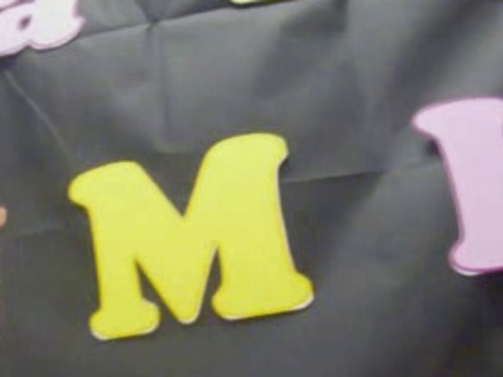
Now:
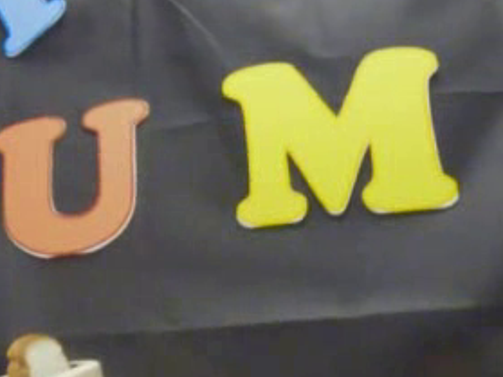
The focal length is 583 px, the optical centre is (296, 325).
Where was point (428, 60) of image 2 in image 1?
[276, 147]
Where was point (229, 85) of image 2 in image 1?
[76, 189]
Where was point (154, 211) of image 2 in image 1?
[15, 323]
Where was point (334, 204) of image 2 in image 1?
[185, 312]
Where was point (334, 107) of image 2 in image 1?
[180, 207]
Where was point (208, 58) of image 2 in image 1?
[57, 158]
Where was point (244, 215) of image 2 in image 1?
[97, 327]
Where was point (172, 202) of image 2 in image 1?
[31, 313]
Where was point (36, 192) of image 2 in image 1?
out of view
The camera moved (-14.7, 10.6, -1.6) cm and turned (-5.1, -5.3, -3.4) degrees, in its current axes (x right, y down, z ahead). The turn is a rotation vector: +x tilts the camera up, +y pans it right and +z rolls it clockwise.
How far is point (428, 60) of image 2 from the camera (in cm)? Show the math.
Same point in image 1: (276, 147)
Lens distortion: too large to triangulate
Depth ≈ 84.9 cm
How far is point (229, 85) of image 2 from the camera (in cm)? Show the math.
Same point in image 1: (76, 189)
Lens distortion: too large to triangulate
Depth ≈ 89.6 cm
